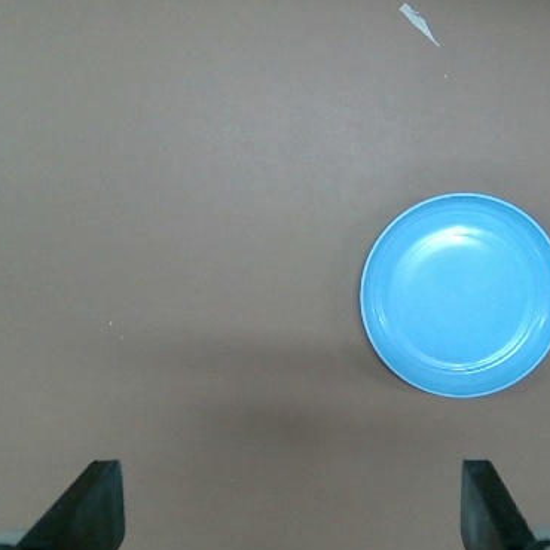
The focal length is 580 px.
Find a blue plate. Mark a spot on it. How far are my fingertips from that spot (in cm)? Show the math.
Where the fingertips would meet: at (293, 474), depth ≈ 16.4 cm
Blue plate: at (463, 278), depth ≈ 56.4 cm
Ahead = object depth − fingertip depth = 56.4 − 16.4 = 40.0 cm
Right of the fingertips ≈ 14.0 cm
Down from the fingertips ≈ -4.0 cm
Straight-line distance = √(ahead² + right² + down²) = √(40.0² + 14.0² + (-4.0)²) = 42.6 cm
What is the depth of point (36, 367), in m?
0.58
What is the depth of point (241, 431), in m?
0.58
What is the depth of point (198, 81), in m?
0.56
